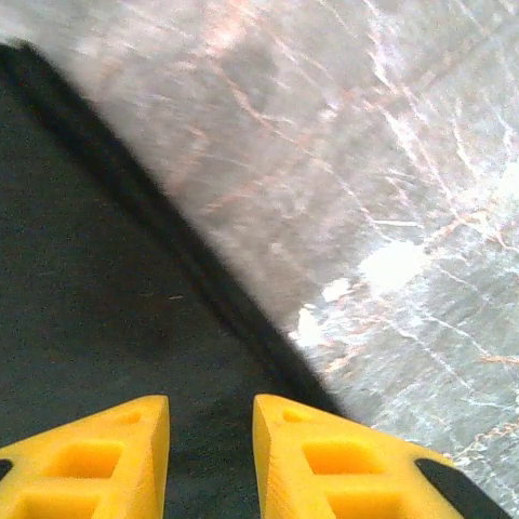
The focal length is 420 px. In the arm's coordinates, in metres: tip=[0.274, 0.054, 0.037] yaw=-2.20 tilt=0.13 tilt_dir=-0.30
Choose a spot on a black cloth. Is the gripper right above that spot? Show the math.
Black cloth: pixel (38, 291)
Where the gripper would land: (214, 362)
Gap right in the image ≈ -0.045 m
Gap up in the image ≈ 0.021 m
Image right, in the arm's axes = (cos(yaw), sin(yaw)) = (cos(-2.20), sin(-2.20)) = (-0.589, -0.808)
Image up, in the arm's axes = (-sin(yaw), cos(yaw)) = (0.808, -0.589)
Move = gap right × image right + gap up × image up = -0.045 × (-0.589, -0.808) + 0.021 × (0.808, -0.589) = (0.043, 0.024) m
Target = tip + move = (0.274, 0.054) + (0.043, 0.024) = (0.317, 0.078) m
Distance to move = √(0.043² + 0.024²) = 0.049 m
Lined up (within 0.02 m)? 0.049 ≥ 0.02, so no
